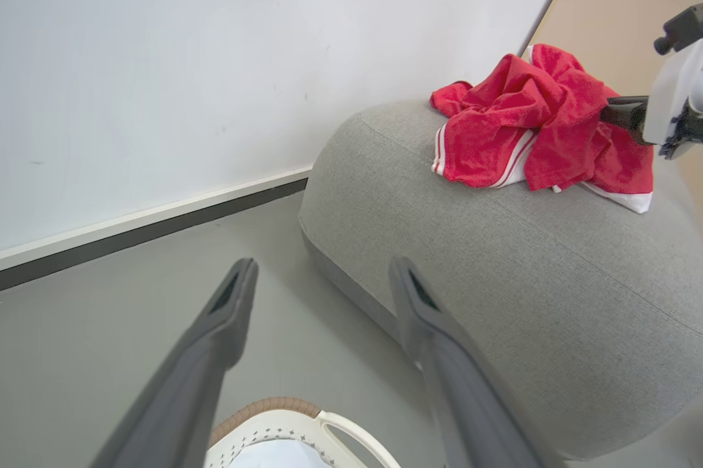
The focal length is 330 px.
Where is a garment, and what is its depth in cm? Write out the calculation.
Position in the image: (522, 131)
Endpoints: (534, 189), (556, 48)
Size in the image = √((556 − 534)² + (189 − 48)²) = 143 px
Physical size ≈ 16.8 cm
Depth = focal length × physical size / size in the image = 330 × 16.8 / 143 = 38.8 cm
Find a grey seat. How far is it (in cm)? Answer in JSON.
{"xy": [575, 281], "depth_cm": 34.0}
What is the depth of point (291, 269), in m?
0.667
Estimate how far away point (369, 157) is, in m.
0.456
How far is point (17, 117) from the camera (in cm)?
36.9
